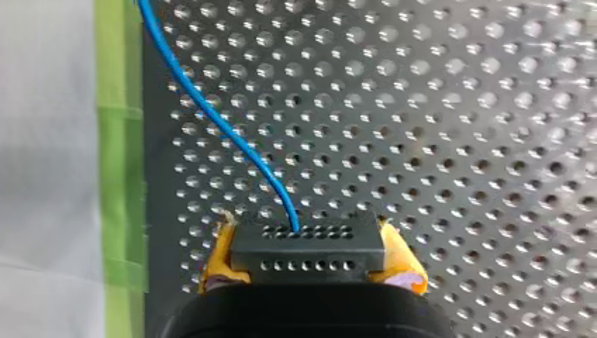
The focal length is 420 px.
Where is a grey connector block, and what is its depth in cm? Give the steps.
Location: (330, 254)
Edge pixels: (231, 249), (381, 246)
Size in pixels = sqrt((381 - 231)**2 + (249 - 246)**2) = 150 px
True size ~ 4.2 cm
Distance = focal length * true size / size in pixels = 420 * 4.2 / 150 = 11.8 cm
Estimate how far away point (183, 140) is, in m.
0.314
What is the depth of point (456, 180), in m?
0.268
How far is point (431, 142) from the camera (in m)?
0.266
